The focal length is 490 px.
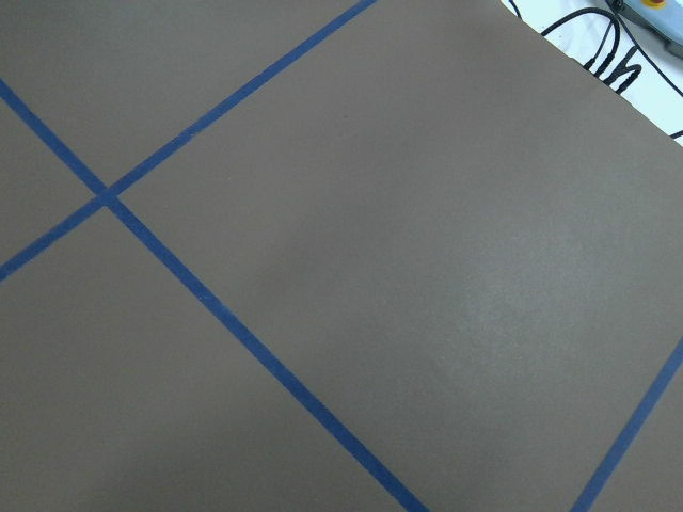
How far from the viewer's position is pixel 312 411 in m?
0.332

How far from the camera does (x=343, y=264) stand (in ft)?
1.219

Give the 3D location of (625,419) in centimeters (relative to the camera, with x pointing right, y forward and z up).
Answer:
(20.6, 35.9, -12.1)

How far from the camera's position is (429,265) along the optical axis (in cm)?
38.0

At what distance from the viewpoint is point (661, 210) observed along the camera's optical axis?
42.6 cm

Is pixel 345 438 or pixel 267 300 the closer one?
pixel 345 438

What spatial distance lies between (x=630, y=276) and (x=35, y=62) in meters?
0.511

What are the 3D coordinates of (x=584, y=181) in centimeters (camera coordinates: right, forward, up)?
(20.9, 42.6, 6.3)

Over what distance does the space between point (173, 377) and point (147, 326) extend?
39mm

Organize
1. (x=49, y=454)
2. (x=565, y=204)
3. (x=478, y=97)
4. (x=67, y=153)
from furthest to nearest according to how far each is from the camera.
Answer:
(x=478, y=97) → (x=565, y=204) → (x=67, y=153) → (x=49, y=454)

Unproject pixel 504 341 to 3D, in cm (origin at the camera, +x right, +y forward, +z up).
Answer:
(12.0, 36.7, -6.5)

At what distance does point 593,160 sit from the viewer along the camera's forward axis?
17.14 inches

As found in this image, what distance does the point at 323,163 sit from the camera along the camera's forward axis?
1.308ft

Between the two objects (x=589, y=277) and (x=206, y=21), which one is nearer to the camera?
(x=589, y=277)

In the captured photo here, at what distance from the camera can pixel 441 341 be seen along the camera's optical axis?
0.360 metres

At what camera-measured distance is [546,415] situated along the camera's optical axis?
0.352 m

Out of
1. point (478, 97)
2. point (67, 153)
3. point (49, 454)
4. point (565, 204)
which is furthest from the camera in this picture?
point (478, 97)

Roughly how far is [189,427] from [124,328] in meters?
0.080

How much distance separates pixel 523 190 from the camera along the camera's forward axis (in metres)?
0.415

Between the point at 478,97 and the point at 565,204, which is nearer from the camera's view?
the point at 565,204

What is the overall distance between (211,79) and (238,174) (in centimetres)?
9.2

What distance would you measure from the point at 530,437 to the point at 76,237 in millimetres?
351

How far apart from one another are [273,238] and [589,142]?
11.64 inches
